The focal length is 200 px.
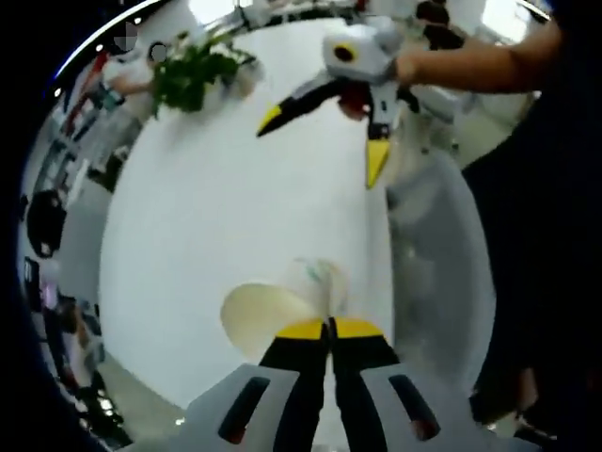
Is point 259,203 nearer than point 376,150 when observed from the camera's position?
No

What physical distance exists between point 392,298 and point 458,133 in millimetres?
1367

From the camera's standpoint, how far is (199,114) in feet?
1.957

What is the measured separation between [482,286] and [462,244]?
76 mm

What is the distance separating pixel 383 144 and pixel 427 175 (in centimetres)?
19.1

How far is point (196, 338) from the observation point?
0.366 metres

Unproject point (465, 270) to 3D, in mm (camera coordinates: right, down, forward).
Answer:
(228, 62, 253)

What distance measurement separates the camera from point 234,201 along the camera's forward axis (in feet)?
1.472

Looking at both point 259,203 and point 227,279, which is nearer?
point 227,279

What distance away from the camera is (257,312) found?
0.095m

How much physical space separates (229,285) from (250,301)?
1.144 ft

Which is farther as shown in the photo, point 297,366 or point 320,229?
point 320,229

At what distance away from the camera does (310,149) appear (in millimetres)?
464

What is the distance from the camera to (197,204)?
0.463m

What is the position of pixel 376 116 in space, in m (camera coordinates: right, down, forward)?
(0.058, -0.118, 0.177)

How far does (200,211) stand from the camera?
454 millimetres

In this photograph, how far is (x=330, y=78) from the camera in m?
0.196

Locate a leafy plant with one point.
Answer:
(194,72)
